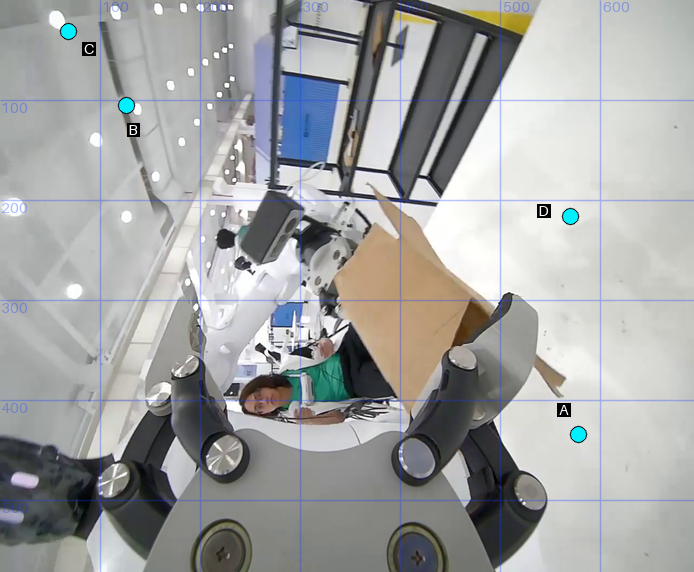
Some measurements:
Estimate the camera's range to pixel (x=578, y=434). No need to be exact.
approximately 27 centimetres
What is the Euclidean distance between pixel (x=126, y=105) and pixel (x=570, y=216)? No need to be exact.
approximately 533 centimetres
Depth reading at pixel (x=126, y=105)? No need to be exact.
approximately 367 centimetres
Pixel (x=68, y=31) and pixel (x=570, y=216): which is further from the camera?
pixel (x=68, y=31)
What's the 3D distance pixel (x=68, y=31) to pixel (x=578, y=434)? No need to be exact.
approximately 510 centimetres
